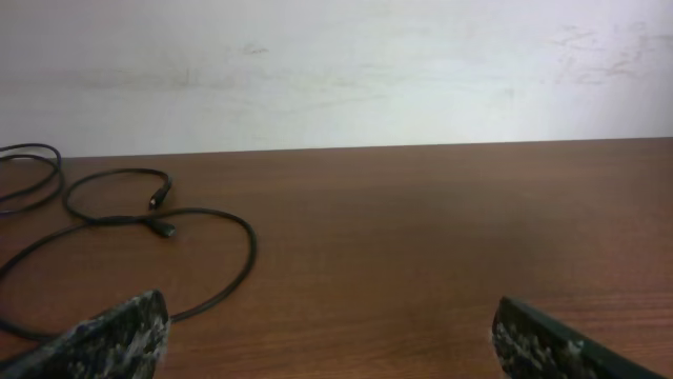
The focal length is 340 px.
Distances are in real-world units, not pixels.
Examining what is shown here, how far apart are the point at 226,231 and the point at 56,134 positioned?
390 mm

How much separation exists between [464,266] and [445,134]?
34.5 centimetres

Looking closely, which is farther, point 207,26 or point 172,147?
point 172,147

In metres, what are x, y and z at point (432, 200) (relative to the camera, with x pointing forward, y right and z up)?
(0.477, 0.133, -0.015)

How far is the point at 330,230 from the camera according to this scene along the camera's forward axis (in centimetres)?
41.5

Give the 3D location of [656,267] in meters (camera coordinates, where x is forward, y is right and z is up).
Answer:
(0.362, 0.342, -0.083)

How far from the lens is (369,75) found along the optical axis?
575mm

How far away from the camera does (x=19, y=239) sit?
1.279 feet

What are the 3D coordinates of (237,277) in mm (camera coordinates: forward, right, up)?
(343, -101, -88)

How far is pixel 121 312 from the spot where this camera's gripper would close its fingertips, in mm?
52

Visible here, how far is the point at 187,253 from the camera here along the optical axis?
1.230 feet

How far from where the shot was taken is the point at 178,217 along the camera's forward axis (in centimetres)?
43.3

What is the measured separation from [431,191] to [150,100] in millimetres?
469

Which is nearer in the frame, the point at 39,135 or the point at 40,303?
the point at 40,303

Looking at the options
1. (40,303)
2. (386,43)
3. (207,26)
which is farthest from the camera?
(386,43)

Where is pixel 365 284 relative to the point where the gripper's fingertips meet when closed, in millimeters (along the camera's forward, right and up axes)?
(242, 29, -60)

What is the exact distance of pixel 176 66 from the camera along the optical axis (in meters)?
0.534

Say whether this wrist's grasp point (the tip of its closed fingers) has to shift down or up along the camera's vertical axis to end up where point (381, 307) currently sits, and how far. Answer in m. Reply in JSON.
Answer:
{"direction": "down", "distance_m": 0.074}

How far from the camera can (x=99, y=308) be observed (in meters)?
0.306

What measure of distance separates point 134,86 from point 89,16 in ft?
0.348

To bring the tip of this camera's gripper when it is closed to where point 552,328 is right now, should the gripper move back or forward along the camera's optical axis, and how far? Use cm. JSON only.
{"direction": "back", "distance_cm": 2.3}

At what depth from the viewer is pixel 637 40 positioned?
23.55 inches

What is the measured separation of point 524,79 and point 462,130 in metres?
0.136

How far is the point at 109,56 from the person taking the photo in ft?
1.691

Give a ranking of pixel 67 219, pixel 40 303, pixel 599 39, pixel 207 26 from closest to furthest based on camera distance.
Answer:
pixel 40 303 < pixel 67 219 < pixel 207 26 < pixel 599 39

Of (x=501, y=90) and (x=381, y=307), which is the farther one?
(x=501, y=90)

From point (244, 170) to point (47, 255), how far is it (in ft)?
0.874
